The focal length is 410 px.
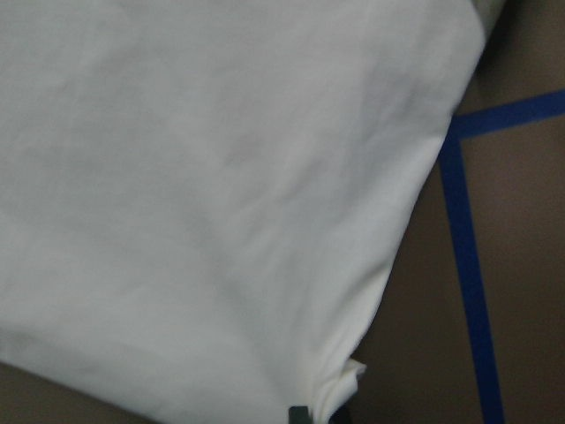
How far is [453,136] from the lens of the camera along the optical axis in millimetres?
163

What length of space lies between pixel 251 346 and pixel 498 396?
11.1 centimetres

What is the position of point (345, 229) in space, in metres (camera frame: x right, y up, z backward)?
(0.025, -0.007, -0.162)

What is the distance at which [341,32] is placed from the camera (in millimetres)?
160

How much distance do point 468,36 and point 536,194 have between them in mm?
69

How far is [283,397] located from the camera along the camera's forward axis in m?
0.165

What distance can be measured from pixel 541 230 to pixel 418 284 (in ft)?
0.179

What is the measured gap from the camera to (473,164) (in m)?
0.164

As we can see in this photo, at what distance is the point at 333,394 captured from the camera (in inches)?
6.13

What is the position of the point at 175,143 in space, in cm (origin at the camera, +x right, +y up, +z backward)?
(-4.5, 2.8, -16.9)

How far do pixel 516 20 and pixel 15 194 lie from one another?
0.711 ft

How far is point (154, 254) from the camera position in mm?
175

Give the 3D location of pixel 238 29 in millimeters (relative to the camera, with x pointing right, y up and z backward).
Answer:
(-18, 71, -161)

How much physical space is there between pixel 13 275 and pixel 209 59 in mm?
126

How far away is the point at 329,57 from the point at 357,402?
0.481ft

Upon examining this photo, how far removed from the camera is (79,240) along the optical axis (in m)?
0.177

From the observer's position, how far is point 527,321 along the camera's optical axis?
17.3cm

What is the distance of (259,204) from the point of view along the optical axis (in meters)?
0.167

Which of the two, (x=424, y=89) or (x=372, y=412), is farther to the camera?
(x=372, y=412)
